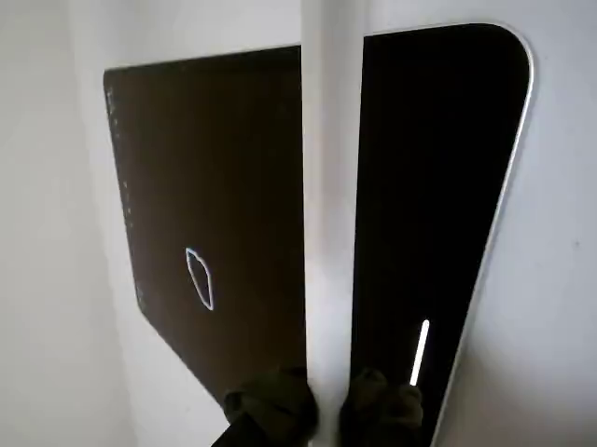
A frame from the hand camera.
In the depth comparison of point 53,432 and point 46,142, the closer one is point 46,142.
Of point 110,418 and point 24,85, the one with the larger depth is point 110,418.
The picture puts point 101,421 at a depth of 45.5 centimetres.
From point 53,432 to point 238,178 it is 48.3 centimetres.
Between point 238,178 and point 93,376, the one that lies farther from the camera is point 93,376.
